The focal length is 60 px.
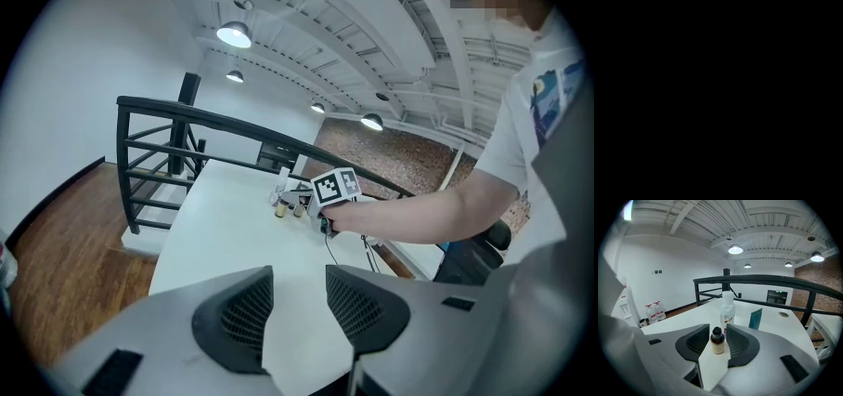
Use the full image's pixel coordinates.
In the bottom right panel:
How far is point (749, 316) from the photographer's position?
10.10 inches

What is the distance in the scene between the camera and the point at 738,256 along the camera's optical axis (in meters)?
3.565

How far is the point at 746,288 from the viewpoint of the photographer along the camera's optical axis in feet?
16.440

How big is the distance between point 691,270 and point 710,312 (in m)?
2.345

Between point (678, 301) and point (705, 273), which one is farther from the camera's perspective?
point (705, 273)

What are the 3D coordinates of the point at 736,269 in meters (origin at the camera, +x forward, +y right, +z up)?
(5.333, 1.666, 2.651)

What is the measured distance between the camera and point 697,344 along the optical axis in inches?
2.77

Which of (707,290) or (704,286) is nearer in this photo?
(707,290)

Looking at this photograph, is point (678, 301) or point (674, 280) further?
point (678, 301)

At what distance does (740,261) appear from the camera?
4.959 metres

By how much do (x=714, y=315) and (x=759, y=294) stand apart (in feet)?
17.897

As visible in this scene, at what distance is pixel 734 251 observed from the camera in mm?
1747

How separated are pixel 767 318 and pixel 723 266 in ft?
13.626

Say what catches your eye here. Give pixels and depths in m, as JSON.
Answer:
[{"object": "small amber bottle", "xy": [717, 341], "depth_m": 0.102}, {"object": "tall white bottle", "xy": [728, 311], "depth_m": 0.130}, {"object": "teal tube", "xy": [755, 319], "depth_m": 0.100}]

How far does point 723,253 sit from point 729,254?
601 mm

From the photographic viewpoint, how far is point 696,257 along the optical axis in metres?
2.106

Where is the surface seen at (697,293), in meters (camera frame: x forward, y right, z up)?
(0.958, -0.383, 0.030)

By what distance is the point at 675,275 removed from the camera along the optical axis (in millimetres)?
1643
